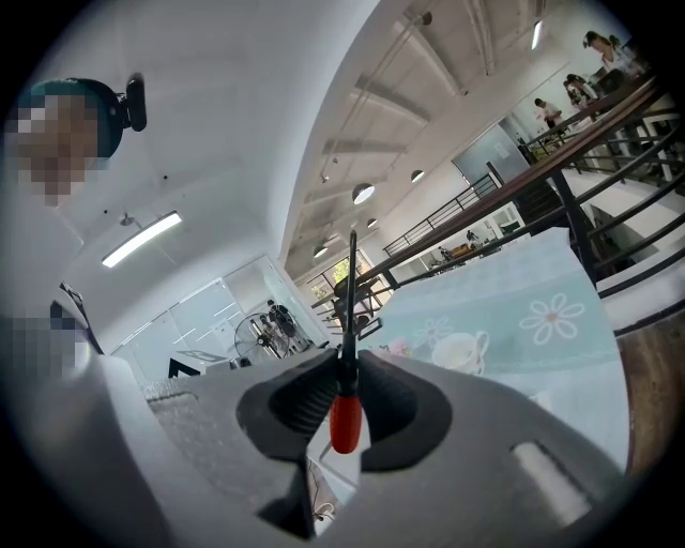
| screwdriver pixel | (346, 419) |
